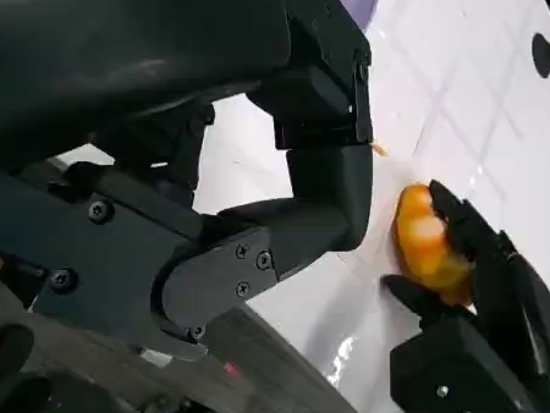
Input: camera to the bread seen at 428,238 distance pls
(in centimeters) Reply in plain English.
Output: The depth is 35.8 cm.
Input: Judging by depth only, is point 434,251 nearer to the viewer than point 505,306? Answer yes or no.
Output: no
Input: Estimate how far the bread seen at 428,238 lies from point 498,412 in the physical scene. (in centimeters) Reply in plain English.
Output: Around 15.9 cm.
